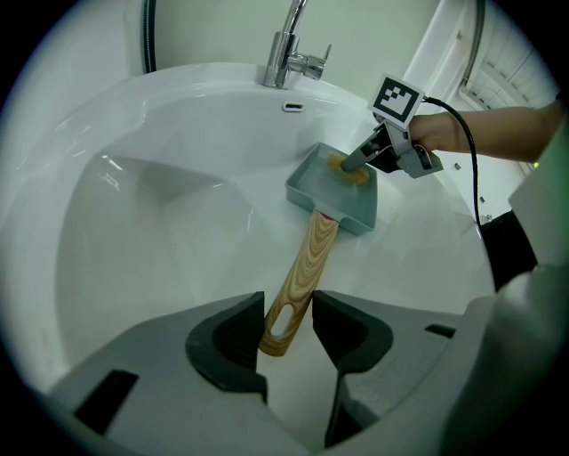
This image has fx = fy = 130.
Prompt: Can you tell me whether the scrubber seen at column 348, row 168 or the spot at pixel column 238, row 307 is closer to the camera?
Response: the spot at pixel column 238, row 307

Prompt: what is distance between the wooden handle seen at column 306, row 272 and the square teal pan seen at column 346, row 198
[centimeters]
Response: 21.0cm

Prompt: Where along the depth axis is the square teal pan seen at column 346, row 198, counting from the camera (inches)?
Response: 10.3in

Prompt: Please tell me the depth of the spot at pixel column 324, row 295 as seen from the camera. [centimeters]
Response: 8.5cm

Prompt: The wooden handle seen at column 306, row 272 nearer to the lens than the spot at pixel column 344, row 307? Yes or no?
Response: no

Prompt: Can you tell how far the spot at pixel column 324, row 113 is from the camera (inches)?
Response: 9.5in

